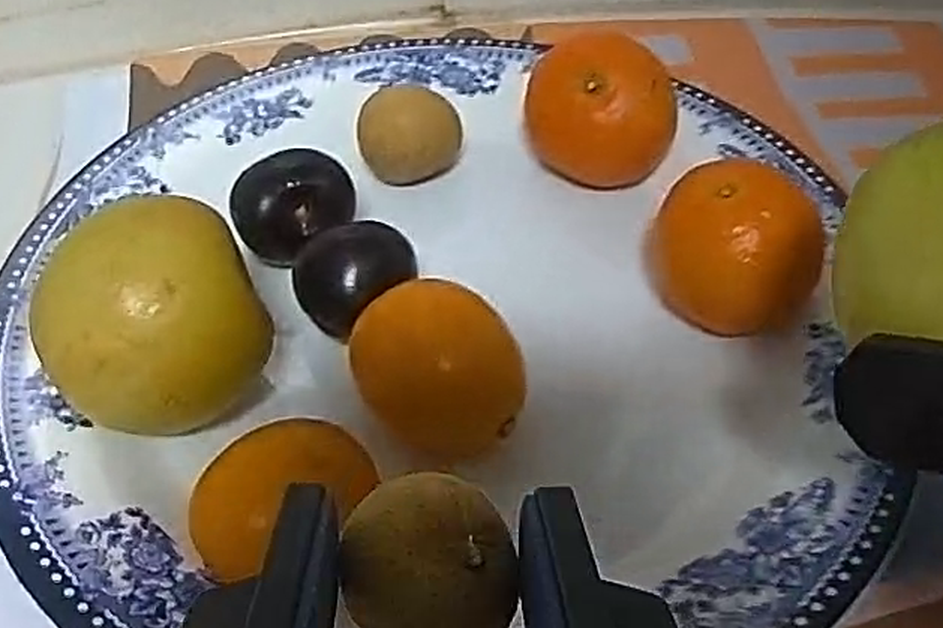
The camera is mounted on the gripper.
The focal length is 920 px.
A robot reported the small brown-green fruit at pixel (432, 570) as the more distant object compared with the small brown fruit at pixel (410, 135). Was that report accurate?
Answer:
No.
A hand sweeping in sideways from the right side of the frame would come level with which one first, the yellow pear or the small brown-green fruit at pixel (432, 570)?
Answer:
The small brown-green fruit.
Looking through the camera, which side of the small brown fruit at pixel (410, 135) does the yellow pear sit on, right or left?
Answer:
Left.
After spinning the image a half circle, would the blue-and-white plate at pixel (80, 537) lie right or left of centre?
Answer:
Right.
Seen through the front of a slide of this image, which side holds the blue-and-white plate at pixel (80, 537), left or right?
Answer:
Left.
